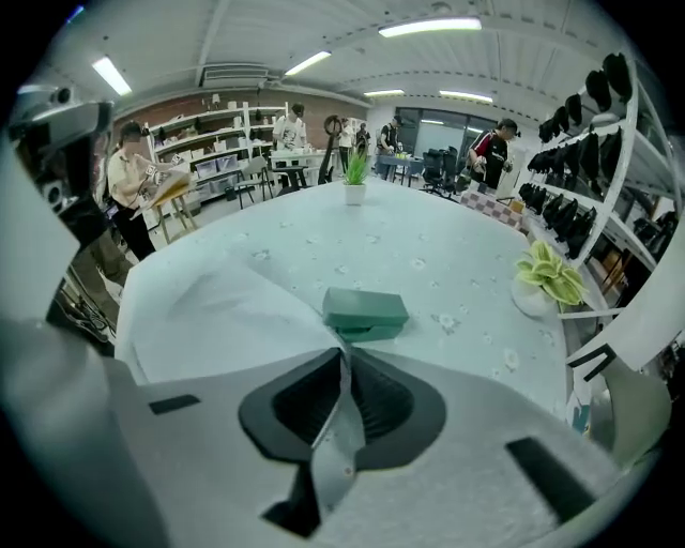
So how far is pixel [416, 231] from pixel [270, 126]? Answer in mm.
Approximately 4359 millimeters.
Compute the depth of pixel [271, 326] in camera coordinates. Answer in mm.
I'd estimate 135 millimeters.
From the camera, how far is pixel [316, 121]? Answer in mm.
3387 millimeters.
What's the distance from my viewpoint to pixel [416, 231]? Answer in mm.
Close to 272 millimeters.
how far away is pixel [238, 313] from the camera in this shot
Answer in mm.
Roughly 140 millimeters from the viewpoint.
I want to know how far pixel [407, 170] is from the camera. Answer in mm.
I'd estimate 2772 millimeters.
